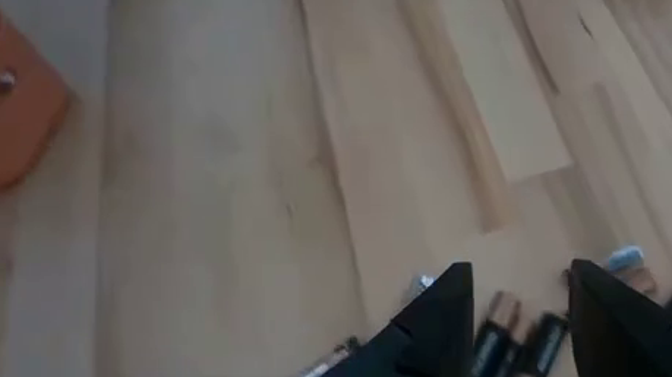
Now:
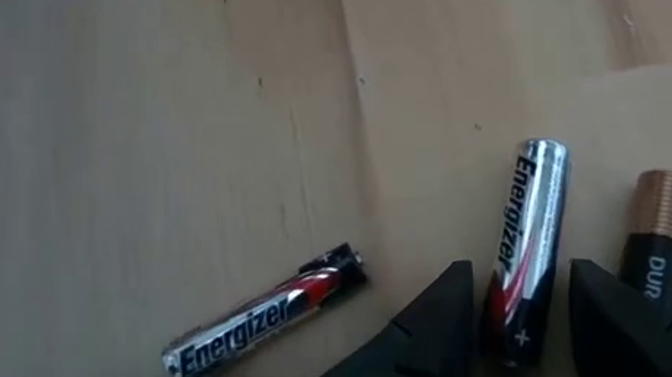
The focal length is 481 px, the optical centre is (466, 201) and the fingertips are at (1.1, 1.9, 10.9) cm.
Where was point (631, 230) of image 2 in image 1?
[487, 318]
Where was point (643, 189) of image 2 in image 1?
[495, 300]
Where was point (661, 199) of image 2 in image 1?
[497, 303]
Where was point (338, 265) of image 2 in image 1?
[351, 346]
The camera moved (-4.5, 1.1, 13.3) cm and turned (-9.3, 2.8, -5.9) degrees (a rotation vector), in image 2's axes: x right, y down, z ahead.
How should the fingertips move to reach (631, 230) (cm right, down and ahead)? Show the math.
Same point in image 1: (487, 318)
Lens distortion: small
Corrected for the turn = (487, 318) rotated by (9.3, -2.8, 5.9) degrees = (455, 238)
Shift in x = 455 - 631 = -176 px
Pixels from centre = 455 - 466 = -11 px
Depth = (focal length * move right - pixels from centre * move ahead) / shift = (481 * (-4.5) - (-11) * 13.3) / (-176) = (-2164.5 - (-146.3)) / (-176) = -2018.2 / (-176) = 11.5 cm
Right of the camera = (x - centre x) * depth / focal length = (631 - 466) * 11.5 / 481 = 3.9 cm
Down from the camera = (y - centre y) * depth / focal length = (230 - 201) * 11.5 / 481 = 0.7 cm
Offset = (right, down, depth) - fingertips = (3.9, 0.7, 11.5) - (1.1, 1.9, 10.9) = (2.8, -1.2, 0.6) cm
Between the fingers? maybe
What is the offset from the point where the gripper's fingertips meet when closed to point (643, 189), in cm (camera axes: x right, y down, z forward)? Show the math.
Same point in image 1: (495, 300)
Lens distortion: small
Corrected for the turn = (495, 300) rotated by (9.3, -2.8, 5.9) degrees = (465, 222)
Shift in x = 465 - 643 = -178 px
Pixels from centre = 465 - 466 = -1 px
Depth = (focal length * move right - pixels from centre * move ahead) / shift = (481 * (-4.5) - (-1) * 13.3) / (-178) = (-2164.5 - (-13.3)) / (-178) = -2151.2 / (-178) = 12.1 cm
Right of the camera = (x - centre x) * depth / focal length = (643 - 466) * 12.1 / 481 = 4.5 cm
Down from the camera = (y - centre y) * depth / focal length = (189 - 201) * 12.1 / 481 = -0.3 cm
Offset = (right, down, depth) - fingertips = (4.5, -0.3, 12.1) - (1.1, 1.9, 10.9) = (3.4, -2.2, 1.2) cm
Between the fingers? no
